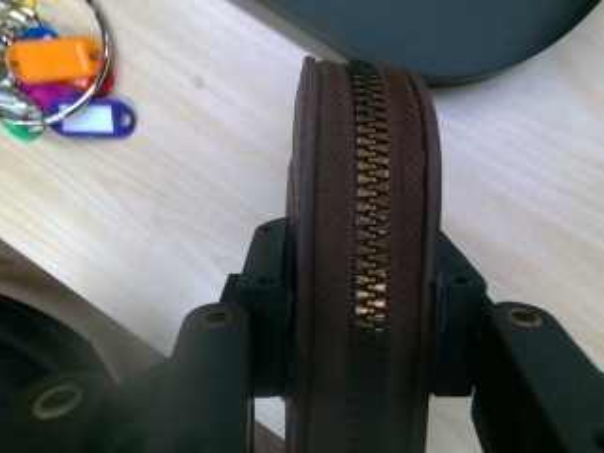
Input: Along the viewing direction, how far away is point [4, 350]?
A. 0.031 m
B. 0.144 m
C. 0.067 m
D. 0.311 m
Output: D
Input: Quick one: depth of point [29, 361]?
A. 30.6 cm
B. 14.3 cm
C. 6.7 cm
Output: A
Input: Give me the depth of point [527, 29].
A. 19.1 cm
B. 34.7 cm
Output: A
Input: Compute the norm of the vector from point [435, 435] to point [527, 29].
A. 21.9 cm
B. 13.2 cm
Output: A
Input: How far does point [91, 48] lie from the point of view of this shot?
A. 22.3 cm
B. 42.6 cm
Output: A
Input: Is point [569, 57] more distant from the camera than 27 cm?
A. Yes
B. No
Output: B
